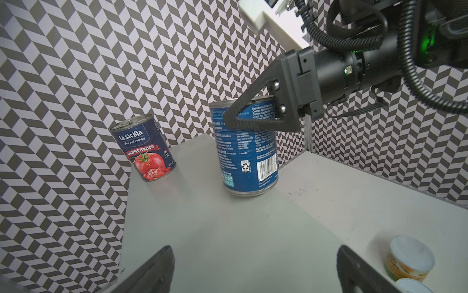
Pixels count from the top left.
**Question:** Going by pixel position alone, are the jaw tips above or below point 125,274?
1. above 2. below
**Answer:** 1

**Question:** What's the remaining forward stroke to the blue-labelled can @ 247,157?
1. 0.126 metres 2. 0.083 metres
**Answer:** 1

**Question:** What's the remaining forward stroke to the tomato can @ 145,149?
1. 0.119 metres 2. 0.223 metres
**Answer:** 2

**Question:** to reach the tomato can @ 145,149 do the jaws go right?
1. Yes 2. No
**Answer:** 2

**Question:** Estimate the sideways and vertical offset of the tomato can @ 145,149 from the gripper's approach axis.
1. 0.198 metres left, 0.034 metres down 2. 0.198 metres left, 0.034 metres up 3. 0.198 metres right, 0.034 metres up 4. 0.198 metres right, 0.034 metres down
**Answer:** 1

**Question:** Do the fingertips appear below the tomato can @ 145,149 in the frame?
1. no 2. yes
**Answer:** 2

